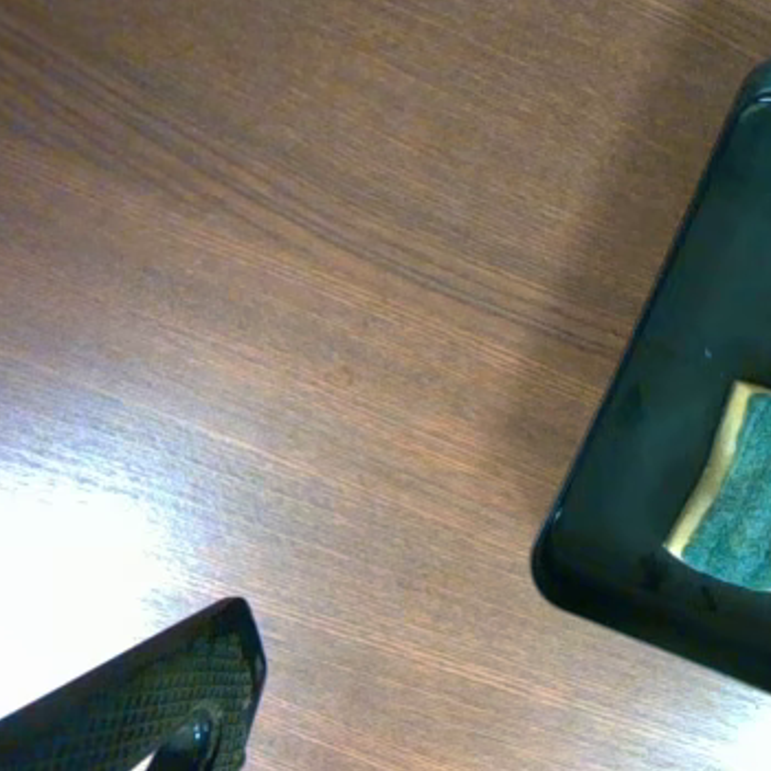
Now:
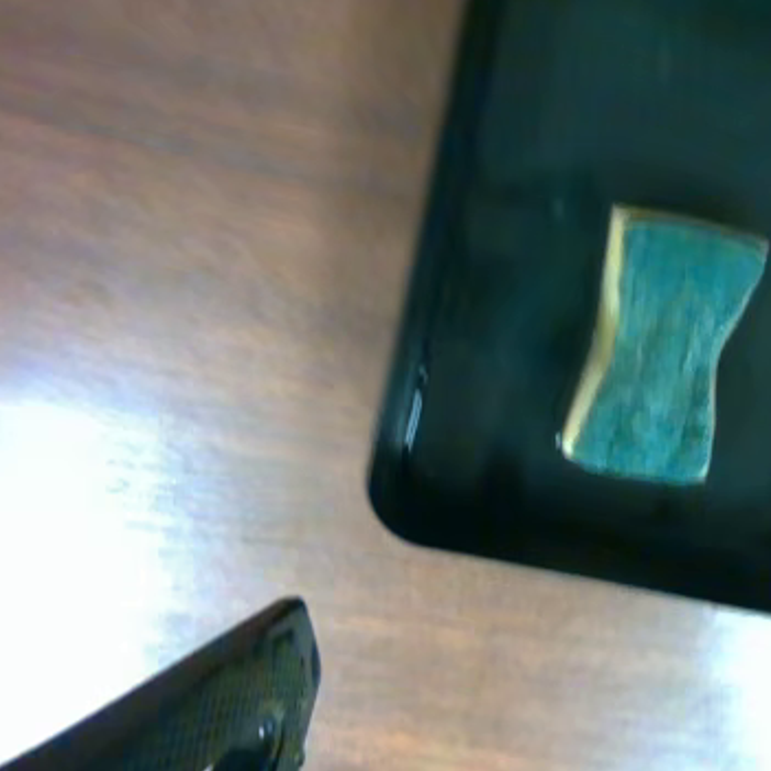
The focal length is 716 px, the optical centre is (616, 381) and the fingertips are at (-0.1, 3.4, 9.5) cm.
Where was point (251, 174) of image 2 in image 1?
[482, 312]
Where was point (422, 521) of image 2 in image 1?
[556, 589]
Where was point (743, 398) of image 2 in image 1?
out of view
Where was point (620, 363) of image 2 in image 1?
[727, 494]
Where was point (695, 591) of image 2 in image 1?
[755, 681]
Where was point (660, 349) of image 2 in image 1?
[759, 490]
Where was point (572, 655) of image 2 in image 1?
[635, 728]
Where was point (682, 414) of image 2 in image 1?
[766, 540]
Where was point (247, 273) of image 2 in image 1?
[460, 380]
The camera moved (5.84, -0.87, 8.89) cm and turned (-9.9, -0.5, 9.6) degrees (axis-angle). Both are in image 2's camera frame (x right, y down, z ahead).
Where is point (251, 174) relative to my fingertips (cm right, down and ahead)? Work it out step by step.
In image 1: (482, 312)
Lens distortion: small
Without the rotation = (482, 312) rotated by (9.9, 0.5, -9.6) degrees = (464, 208)
Shift in x = 464 - 251 = 213 px
Pixels from centre = 464 - 616 = -152 px
Depth = (focal length × move right - pixels from centre × move ahead) / shift = (716 × 5.84 - (-152) × 8.89) / 213 = (4181.44 - (-1351.28)) / 213 = 5532.72 / 213 = 26.0 cm
Right of the camera ≈ -13.4 cm
Down from the camera ≈ -7.6 cm
Offset = (right, down, depth) - fingertips = (-13.4, -7.6, 26.0) - (-0.1, 3.4, 9.5) = (-13.3, -11.0, 16.5) cm
If I closed now, would that point be between the fingertips? no
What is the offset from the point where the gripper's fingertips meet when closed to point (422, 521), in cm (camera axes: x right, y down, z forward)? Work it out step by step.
In image 1: (556, 589)
Lens distortion: small
Without the rotation = (556, 589) rotated by (9.9, 0.5, -9.6) degrees = (588, 467)
Shift in x = 588 - 422 = 166 px
Pixels from centre = 588 - 616 = -28 px
Depth = (focal length × move right - pixels from centre × move ahead) / shift = (716 × 5.84 - (-28) × 8.89) / 166 = (4181.44 - (-248.92)) / 166 = 4430.36 / 166 = 26.7 cm
Right of the camera = (x - centre x) × depth / focal length = (422 - 616) × 26.7 / 716 = -7.2 cm
Down from the camera = (y - centre y) × depth / focal length = (521 - 381) × 26.7 / 716 = 5.2 cm
Offset = (right, down, depth) - fingertips = (-7.2, 5.2, 26.7) - (-0.1, 3.4, 9.5) = (-7.1, 1.8, 17.2) cm
If I closed now, would that point be between the fingertips? no
